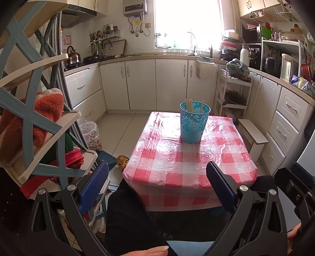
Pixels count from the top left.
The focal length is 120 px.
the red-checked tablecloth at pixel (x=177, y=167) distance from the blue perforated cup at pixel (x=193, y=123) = 18 cm
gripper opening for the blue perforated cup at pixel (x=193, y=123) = 11 cm
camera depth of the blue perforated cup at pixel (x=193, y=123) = 46 cm
